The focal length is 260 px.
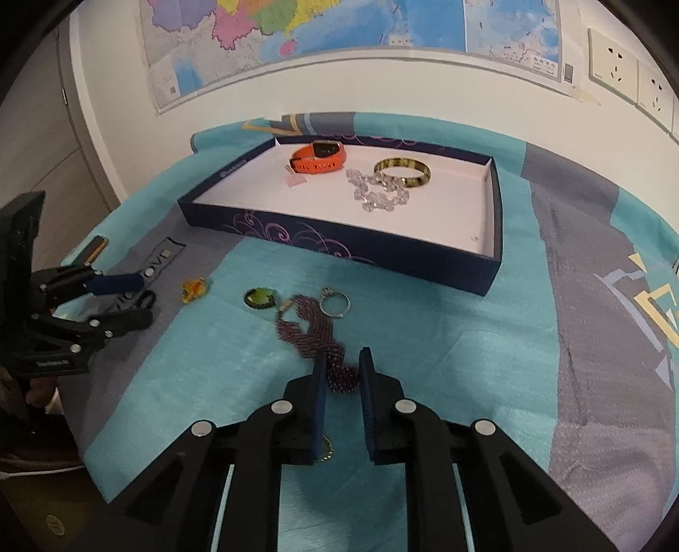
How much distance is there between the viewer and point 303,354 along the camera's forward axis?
0.455 ft

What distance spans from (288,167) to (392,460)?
324 millimetres

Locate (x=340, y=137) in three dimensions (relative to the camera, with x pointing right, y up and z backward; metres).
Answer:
(-0.001, 0.201, -0.291)

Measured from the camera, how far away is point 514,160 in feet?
0.853

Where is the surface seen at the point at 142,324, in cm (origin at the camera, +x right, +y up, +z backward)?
(-15.1, -2.4, -15.6)

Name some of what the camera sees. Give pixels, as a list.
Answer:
- tray [495,238]
- purple beaded bracelet [312,329]

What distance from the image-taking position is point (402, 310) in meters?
0.150

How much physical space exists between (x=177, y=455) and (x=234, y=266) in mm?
162

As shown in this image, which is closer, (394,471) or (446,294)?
(394,471)

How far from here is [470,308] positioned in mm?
144

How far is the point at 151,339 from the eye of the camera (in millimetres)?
155

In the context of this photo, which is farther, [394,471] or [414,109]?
[414,109]

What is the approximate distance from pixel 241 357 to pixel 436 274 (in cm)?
12.8

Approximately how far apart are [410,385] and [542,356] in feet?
0.278

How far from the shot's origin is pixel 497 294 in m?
0.148

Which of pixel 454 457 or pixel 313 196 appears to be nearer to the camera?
pixel 454 457

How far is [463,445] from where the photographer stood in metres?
0.063

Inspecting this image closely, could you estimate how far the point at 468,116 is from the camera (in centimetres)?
26.6
